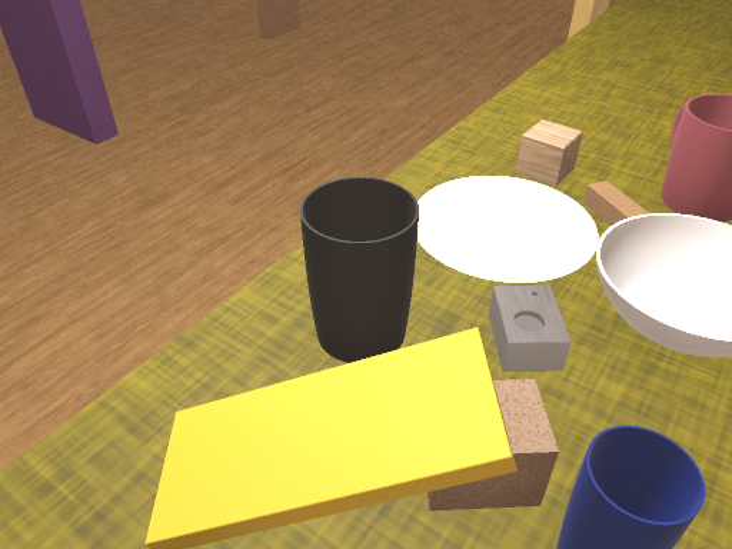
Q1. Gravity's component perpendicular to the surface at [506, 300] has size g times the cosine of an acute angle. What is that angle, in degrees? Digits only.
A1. 1

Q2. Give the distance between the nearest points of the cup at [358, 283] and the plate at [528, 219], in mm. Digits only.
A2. 65

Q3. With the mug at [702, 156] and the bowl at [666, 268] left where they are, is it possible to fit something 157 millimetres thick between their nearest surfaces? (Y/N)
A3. N

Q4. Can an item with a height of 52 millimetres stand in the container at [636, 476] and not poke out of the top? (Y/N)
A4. Y

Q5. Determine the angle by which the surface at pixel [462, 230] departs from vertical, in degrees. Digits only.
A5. 90

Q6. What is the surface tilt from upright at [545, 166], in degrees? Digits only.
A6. 0

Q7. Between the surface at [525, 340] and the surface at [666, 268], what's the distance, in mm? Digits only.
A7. 185

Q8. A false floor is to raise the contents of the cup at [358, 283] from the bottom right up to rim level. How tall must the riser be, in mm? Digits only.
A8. 118

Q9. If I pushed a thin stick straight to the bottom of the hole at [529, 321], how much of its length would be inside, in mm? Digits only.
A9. 5

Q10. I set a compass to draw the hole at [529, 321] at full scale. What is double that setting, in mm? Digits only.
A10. 23

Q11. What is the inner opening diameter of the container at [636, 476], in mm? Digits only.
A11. 51

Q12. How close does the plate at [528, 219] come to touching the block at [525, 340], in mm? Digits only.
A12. 25

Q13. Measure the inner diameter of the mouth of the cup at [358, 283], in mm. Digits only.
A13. 78

